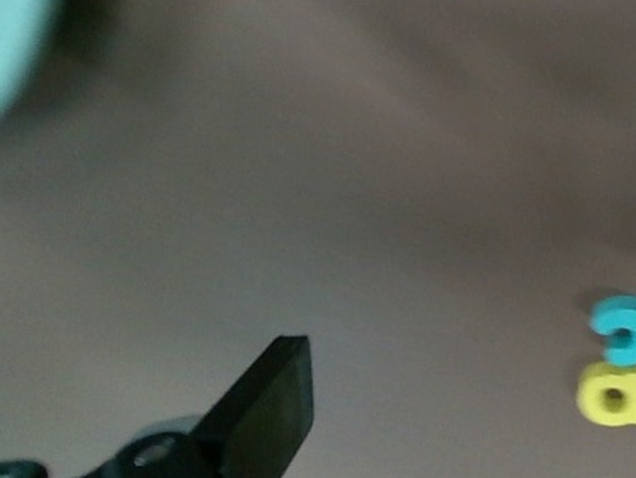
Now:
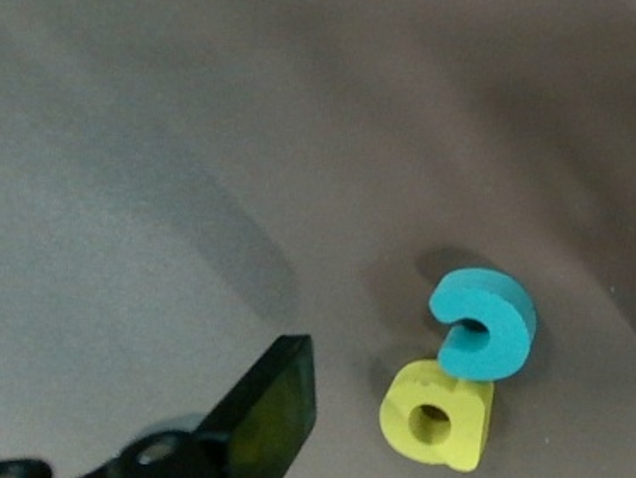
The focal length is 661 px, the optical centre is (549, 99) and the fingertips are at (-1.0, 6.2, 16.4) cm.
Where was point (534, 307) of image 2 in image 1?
out of view
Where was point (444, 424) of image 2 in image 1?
[623, 398]
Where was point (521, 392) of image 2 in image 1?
out of view
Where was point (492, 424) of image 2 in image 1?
out of view
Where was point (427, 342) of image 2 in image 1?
[596, 348]
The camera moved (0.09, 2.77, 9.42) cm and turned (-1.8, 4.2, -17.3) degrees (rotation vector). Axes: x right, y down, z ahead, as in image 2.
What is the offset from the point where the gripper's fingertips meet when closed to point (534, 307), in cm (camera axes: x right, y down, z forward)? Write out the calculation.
Same point in image 1: out of view, so can't triangulate
Depth: about 14.6 cm
Right of the camera = (x - centre x) * depth / focal length = (534 - 549) * 14.6 / 661 = -0.3 cm
Down from the camera = (y - centre y) * depth / focal length = (307 - 99) * 14.6 / 661 = 4.6 cm
Offset = (right, down, depth) - fingertips = (-0.3, 4.6, 14.6) - (-1.0, 6.2, 16.4) = (0.7, -1.6, -1.8) cm
Between the fingers? maybe
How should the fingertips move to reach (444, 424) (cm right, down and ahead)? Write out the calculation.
Same point in image 1: (623, 398)
Lens distortion: small
With the camera's turn undone = (623, 398) rotated by (1.8, -4.2, 17.3) degrees = (487, 375)
Disparity in y = 375 - 424 = -49 px
Pixels from centre = 375 - 99 = 276 px
Depth = (focal length * move down - pixels from centre * move ahead) / disparity = (661 * 2.77 - 276 * 9.42) / (-49) = (1830.97 - 2599.92) / (-49) = -768.95 / (-49) = 15.7 cm
Right of the camera = (x - centre x) * depth / focal length = (444 - 549) * 15.7 / 661 = -2.5 cm
Down from the camera = (y - centre y) * depth / focal length = (424 - 99) * 15.7 / 661 = 7.7 cm
Offset = (right, down, depth) - fingertips = (-2.5, 7.7, 15.7) - (-1.0, 6.2, 16.4) = (-1.5, 1.5, -0.7) cm
Between the fingers? maybe
